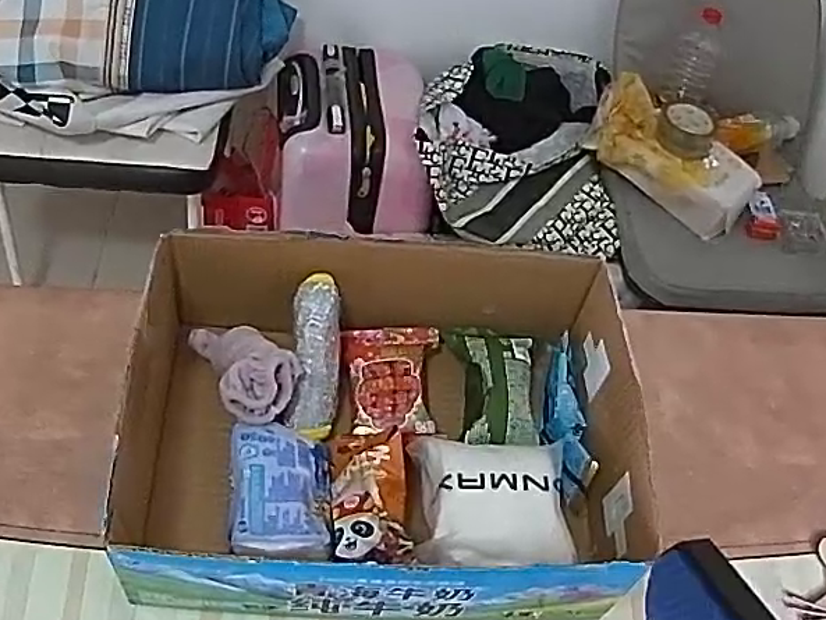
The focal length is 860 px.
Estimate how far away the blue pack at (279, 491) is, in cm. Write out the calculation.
Actual size ≈ 6.4 cm
Opposite edges: (232, 491), (325, 492)
Size in pixels = √((325 - 232)² + (492 - 491)²) = 93 px
Distance = focal length × actual size / size in pixels = 860 × 6.4 / 93 = 59.2 cm
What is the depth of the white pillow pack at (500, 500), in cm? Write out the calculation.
Actual size ≈ 9.7 cm
Opposite edges: (417, 503), (562, 498)
Size in pixels = √((562 - 417)² + (503 - 498)²) = 145 px
Distance = focal length × actual size / size in pixels = 860 × 9.7 / 145 = 57.5 cm
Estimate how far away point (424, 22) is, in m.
1.353
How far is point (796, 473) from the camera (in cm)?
62.0
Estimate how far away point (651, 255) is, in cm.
117.5
